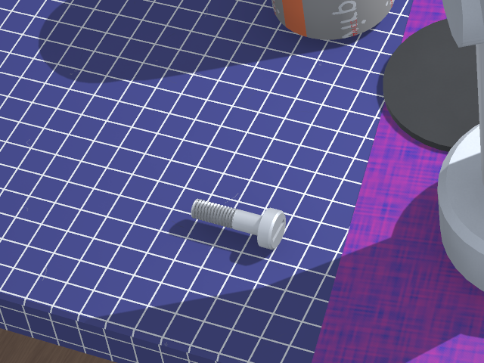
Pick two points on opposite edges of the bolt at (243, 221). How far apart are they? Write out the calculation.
Physical size ≈ 4.6 cm
Opposite edges: (191, 208), (283, 231)
Size in pixels = √((283 − 191)² + (231 − 208)²) = 95 px
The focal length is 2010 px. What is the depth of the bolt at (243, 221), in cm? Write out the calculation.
Distance = focal length × physical size / size in pixels = 2010 × 4.6 / 95 = 97.3 cm
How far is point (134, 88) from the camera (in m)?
1.031
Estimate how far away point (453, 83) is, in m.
1.001
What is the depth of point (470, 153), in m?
0.927
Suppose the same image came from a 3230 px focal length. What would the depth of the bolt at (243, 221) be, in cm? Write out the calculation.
Distance = focal length × physical size / size in pixels = 3230 × 4.6 / 95 = 156.4 cm
